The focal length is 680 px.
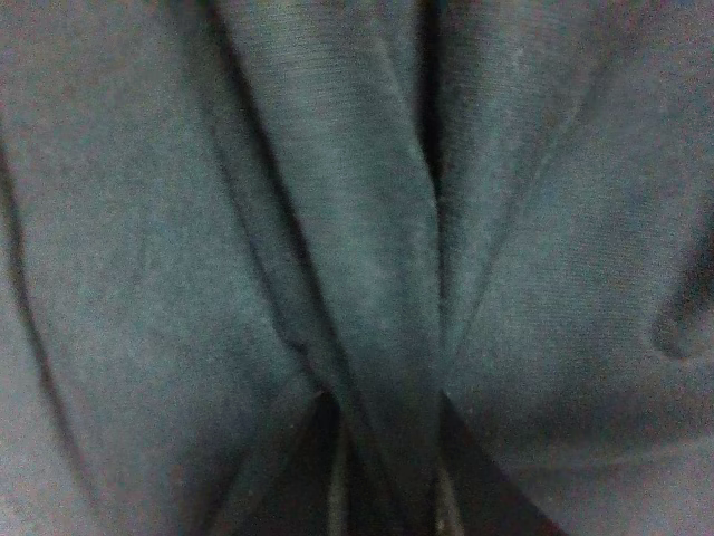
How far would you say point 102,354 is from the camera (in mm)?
123

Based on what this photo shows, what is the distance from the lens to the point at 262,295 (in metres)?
0.126

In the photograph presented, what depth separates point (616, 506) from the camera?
0.269ft

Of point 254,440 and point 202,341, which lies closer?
point 254,440

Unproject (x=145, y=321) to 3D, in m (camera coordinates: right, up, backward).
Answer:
(-0.039, -0.009, -0.124)

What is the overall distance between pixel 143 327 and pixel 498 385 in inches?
2.61

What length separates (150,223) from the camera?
0.401 ft

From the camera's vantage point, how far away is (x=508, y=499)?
3.79 inches

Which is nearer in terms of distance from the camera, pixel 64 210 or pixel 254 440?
pixel 254 440

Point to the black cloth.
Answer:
(369, 279)

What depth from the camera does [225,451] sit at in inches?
3.75

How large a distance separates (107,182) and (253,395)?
0.047 m

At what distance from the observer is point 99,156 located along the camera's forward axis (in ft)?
0.395

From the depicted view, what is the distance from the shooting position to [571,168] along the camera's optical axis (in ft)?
0.399

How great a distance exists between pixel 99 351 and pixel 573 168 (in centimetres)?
9.1

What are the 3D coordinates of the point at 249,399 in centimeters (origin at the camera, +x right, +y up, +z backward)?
(-2.1, -2.4, -12.7)
